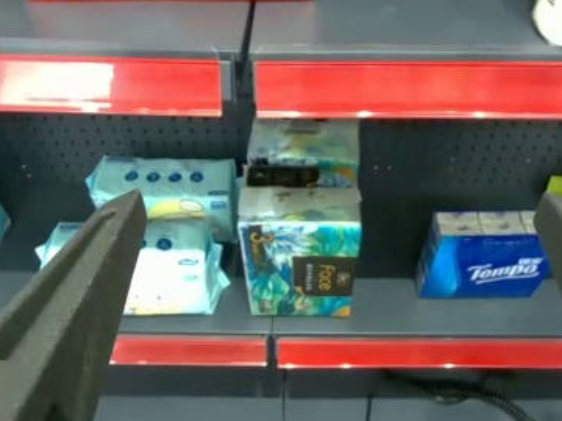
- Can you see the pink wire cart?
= no
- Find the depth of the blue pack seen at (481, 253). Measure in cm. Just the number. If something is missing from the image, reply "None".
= 60.5
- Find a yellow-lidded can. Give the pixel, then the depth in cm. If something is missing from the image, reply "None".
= None
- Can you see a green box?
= yes
